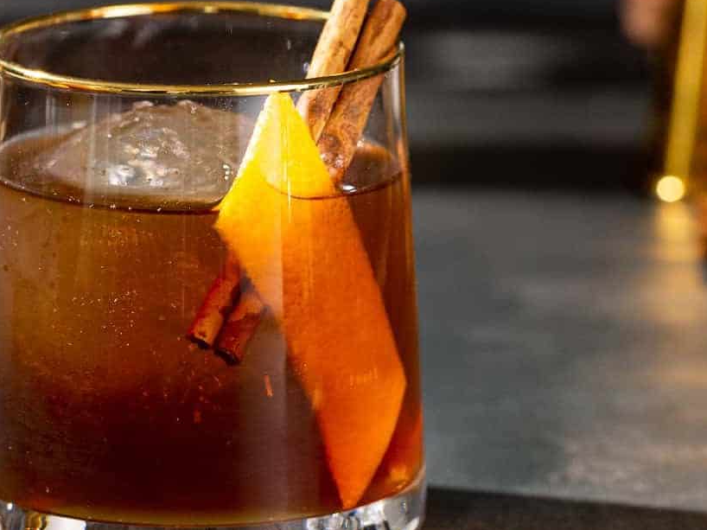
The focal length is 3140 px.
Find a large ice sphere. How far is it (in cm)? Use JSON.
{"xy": [151, 154], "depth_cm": 57.9}
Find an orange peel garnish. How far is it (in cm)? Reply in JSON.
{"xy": [315, 292], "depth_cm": 58.3}
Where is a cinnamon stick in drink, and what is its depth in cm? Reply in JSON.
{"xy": [315, 117], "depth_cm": 58.2}
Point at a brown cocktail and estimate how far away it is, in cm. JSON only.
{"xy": [163, 298], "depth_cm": 57.9}
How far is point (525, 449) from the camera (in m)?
0.679
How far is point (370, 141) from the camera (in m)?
0.598
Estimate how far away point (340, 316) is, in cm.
58.7
